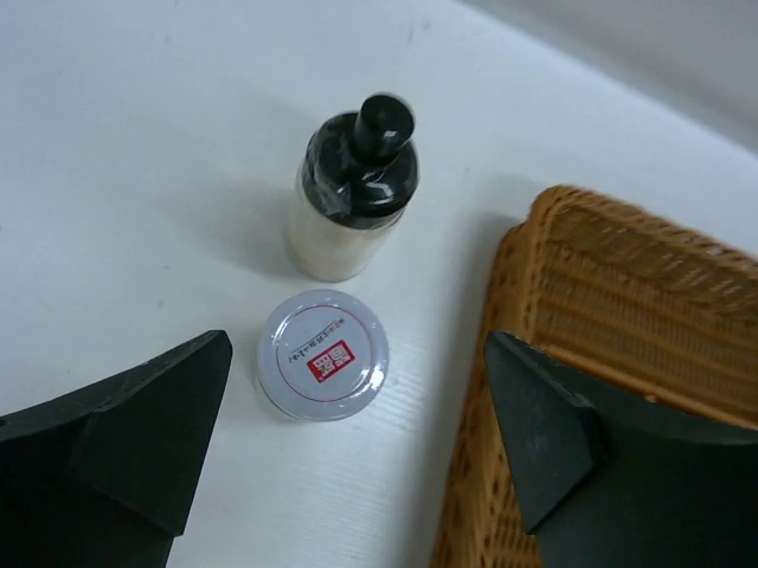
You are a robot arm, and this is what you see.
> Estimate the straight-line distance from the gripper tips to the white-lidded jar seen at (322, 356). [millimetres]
69 mm
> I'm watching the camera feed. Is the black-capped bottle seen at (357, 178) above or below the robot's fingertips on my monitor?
above
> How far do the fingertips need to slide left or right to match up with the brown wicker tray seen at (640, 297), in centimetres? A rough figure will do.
right: 23 cm
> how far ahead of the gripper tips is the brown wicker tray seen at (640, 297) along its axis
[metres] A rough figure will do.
0.15 m
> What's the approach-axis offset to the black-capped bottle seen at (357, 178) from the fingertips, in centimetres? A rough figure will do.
10 cm
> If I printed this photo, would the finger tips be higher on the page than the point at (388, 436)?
yes
